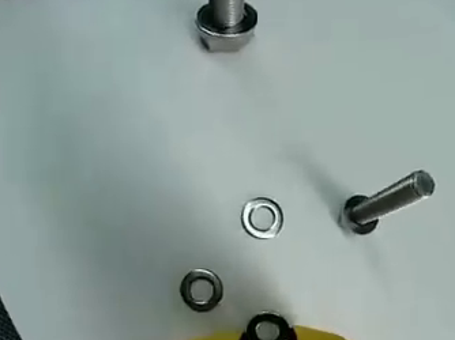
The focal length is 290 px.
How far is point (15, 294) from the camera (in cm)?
11.5
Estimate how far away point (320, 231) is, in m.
0.134
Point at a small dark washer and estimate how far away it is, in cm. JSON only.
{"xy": [266, 332], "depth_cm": 12.2}
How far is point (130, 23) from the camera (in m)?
0.158
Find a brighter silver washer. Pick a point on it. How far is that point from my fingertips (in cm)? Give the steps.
Where the fingertips would meet: pixel (277, 322), depth ~ 12.8 cm
Brighter silver washer: pixel (262, 218), depth ~ 13.4 cm
Forward = object depth - fingertip depth = 13.4 - 12.8 = 0.6 cm
Right of the fingertips ~ -0.7 cm
Down from the fingertips ~ -4.9 cm
Distance = sqrt(forward**2 + right**2 + down**2) = sqrt(0.6**2 + (-0.7)**2 + (-4.9)**2) = 5.0 cm
